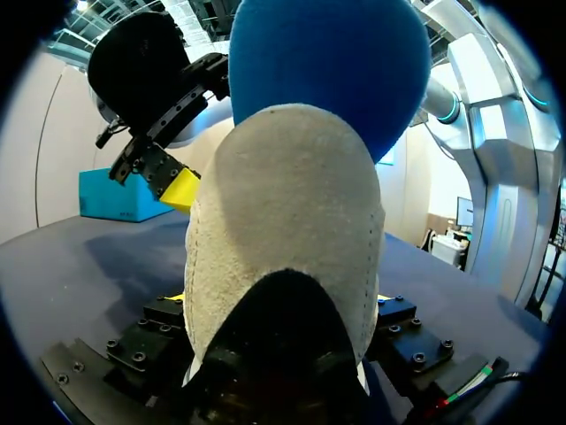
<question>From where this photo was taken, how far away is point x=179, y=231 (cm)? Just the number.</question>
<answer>33.9</answer>
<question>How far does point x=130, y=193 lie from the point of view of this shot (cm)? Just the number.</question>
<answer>34.0</answer>
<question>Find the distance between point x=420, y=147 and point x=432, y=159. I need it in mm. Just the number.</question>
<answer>407</answer>
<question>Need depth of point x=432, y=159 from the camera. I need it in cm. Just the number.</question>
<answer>221.3</answer>
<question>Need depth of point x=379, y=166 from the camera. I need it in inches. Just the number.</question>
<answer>79.0</answer>
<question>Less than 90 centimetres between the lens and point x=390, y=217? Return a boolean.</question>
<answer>False</answer>
